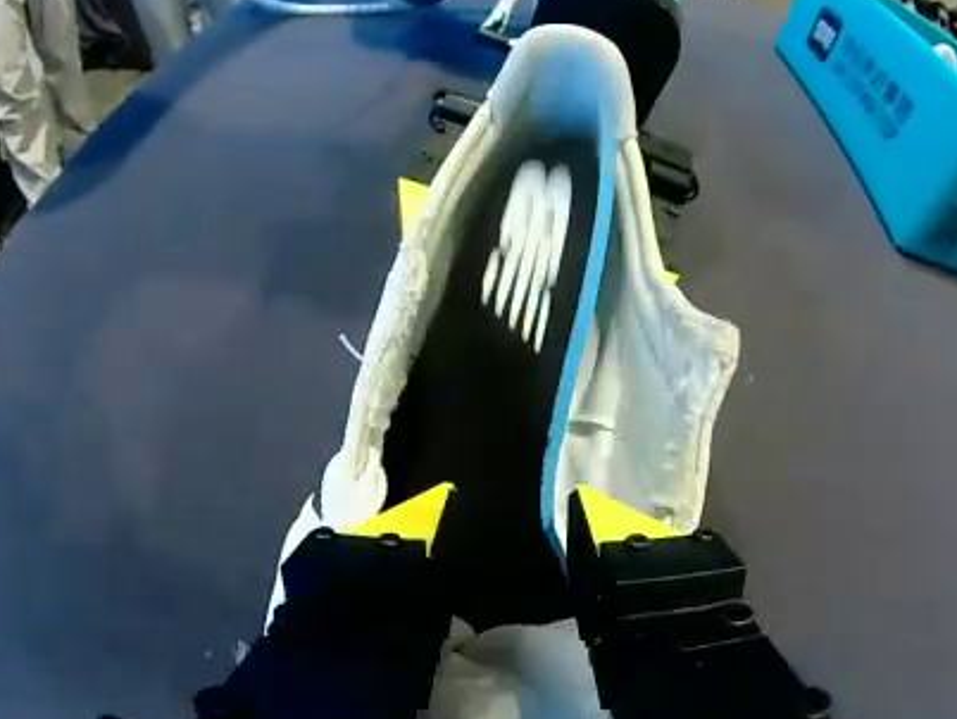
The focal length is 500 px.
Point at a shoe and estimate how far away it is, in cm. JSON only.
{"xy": [539, 363], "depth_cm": 16.1}
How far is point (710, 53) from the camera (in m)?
0.456
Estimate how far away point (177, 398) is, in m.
0.179
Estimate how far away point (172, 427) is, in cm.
17.1
